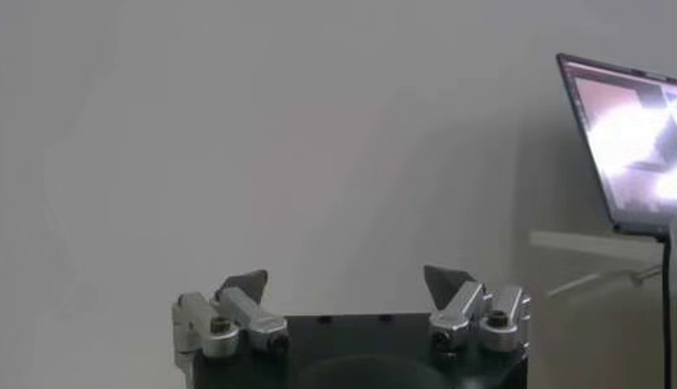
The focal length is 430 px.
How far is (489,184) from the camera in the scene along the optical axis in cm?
62.3

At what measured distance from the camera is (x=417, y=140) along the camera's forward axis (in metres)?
0.590

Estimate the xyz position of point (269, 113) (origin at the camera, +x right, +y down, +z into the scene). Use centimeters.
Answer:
(-8.6, -10.1, 52.6)

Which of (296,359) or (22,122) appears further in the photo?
(22,122)

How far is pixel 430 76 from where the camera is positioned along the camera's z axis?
0.598m

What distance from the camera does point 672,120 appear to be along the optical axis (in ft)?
1.987

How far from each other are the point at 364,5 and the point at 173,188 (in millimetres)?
344

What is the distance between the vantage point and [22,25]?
43.6 centimetres

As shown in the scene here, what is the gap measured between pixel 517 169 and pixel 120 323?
0.568 m

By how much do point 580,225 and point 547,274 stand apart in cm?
10.0

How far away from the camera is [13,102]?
43.7 centimetres

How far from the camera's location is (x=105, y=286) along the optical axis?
0.470m

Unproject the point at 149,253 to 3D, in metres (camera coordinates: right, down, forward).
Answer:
(-0.216, 0.068, 0.484)

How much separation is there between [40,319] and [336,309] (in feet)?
1.085

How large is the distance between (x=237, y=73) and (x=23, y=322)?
0.358 metres

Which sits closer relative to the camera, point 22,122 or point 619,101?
point 22,122

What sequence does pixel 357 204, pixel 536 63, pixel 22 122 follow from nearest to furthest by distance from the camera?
pixel 22 122, pixel 357 204, pixel 536 63

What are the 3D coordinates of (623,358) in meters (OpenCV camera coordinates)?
(0.425, 0.245, 0.636)

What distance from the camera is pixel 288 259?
534mm

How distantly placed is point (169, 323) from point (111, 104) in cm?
25.7

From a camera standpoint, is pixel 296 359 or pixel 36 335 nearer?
pixel 296 359

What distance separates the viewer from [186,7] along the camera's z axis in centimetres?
49.3

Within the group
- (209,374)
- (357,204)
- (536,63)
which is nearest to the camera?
(209,374)
